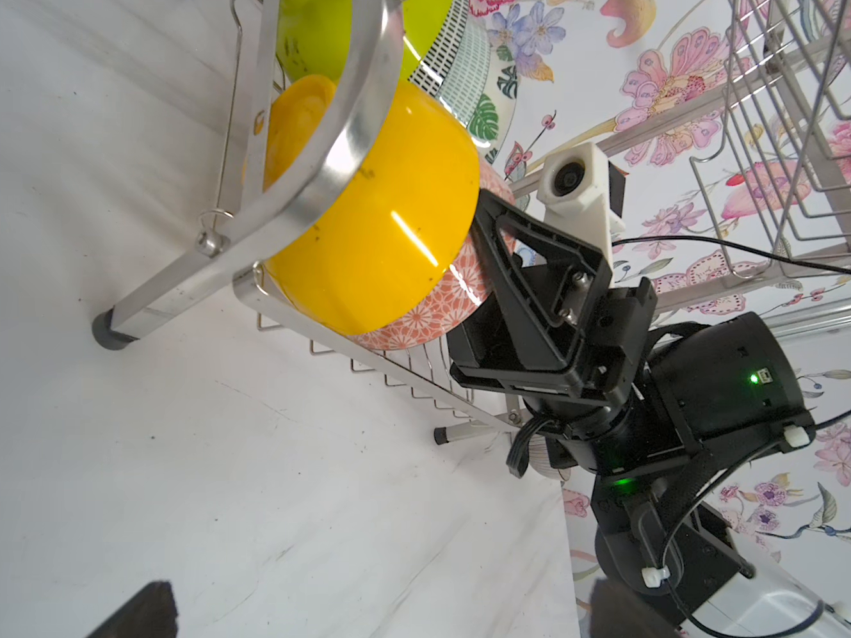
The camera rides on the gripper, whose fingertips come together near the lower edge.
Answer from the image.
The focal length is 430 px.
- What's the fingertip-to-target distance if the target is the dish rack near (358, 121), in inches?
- 4.6 inches.
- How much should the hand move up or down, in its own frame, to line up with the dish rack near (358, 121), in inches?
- 3.5 inches up.
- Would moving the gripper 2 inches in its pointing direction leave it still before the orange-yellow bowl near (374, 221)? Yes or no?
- Yes.
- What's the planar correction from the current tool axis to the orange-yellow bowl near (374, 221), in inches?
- 0.1 inches left and 2.4 inches up.
